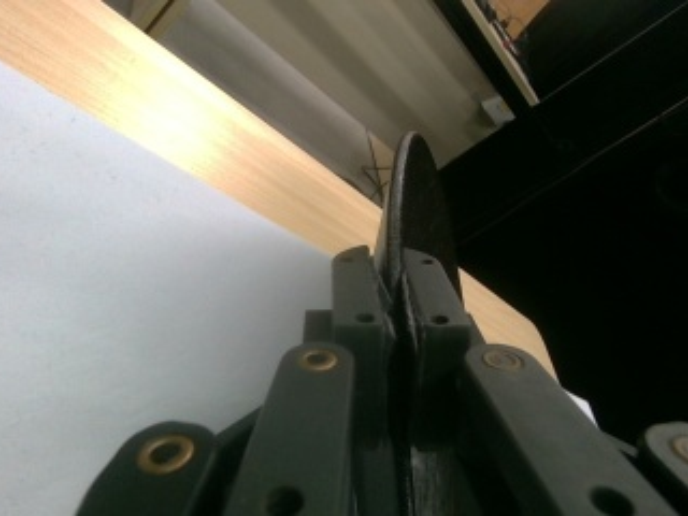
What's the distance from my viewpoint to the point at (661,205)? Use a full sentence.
The point at (661,205) lies at roughly 4.0 feet from the camera.
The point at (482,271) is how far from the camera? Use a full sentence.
Relative to the camera, the point at (482,271) sits at a depth of 4.9 feet.
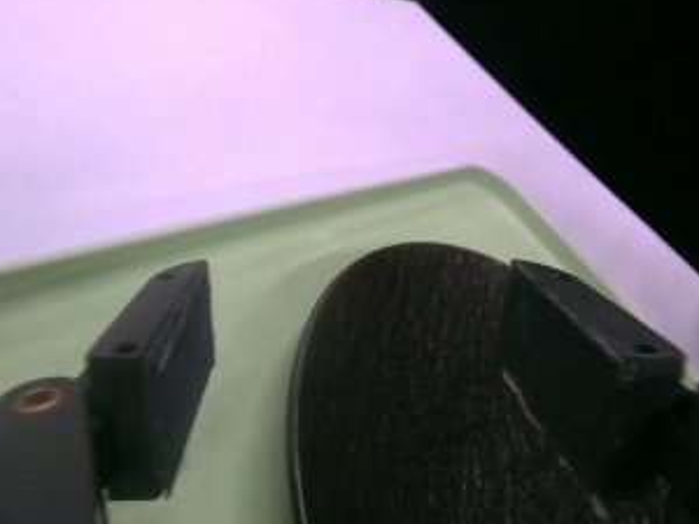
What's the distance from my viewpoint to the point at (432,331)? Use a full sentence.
The point at (432,331) lies at roughly 0.6 feet from the camera.
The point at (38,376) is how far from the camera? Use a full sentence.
Relative to the camera, the point at (38,376) sits at a depth of 0.4 feet.
